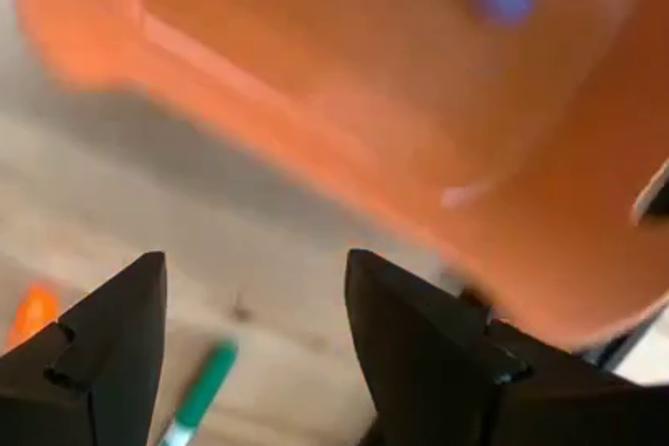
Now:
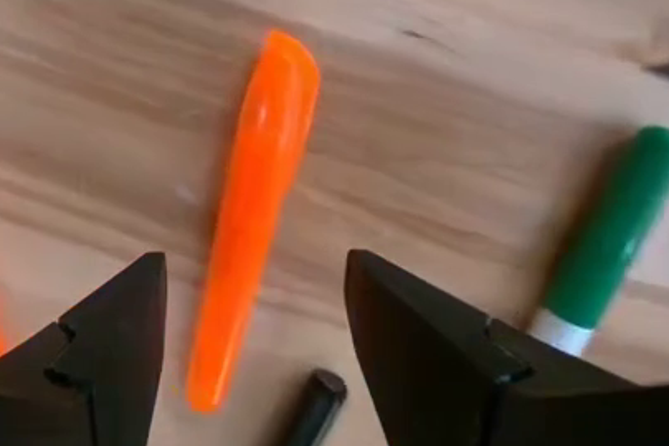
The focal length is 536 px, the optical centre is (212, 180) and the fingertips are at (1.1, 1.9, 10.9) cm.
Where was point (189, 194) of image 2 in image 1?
out of view
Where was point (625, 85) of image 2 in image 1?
[215, 318]
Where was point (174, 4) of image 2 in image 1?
out of view
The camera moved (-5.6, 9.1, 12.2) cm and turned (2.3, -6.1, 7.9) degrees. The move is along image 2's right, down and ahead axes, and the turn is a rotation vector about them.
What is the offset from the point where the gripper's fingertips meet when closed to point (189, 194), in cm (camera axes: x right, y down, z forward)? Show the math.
Same point in image 1: out of view, so can't triangulate
Estimated depth ≈ 12.2 cm
Right of the camera = (x − centre x) × depth / focal length = (189 − 212) × 12.2 / 536 = -0.5 cm
Down from the camera = (y − centre y) × depth / focal length = (194 − 180) × 12.2 / 536 = 0.3 cm
From the fingertips = (right, down, depth) − fingertips = (-0.5, 0.3, 12.2) − (1.1, 1.9, 10.9) = (-1.6, -1.6, 1.3) cm
Between the fingers? no
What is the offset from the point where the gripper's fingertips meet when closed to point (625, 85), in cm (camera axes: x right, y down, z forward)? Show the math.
Same point in image 1: (215, 318)
Lens distortion: small
Corrected for the turn = (215, 318) rotated by (-2.3, 6.1, -7.9) degrees = (293, 337)
Disparity in x = 293 − 625 = -332 px
Pixels from centre = 293 − 212 = 81 px
Depth = (focal length × move right − pixels from centre × move ahead) / disparity = (536 × (-5.6) − 81 × 12.2) / (-332) = (-3001.6 − 988.2) / (-332) = -3989.8 / (-332) = 12.0 cm
Right of the camera ≈ 9.4 cm
Down from the camera ≈ -2.2 cm
From the fingertips = (right, down, depth) − fingertips = (9.4, -2.2, 12.0) − (1.1, 1.9, 10.9) = (8.3, -4.1, 1.1) cm
Between the fingers? no
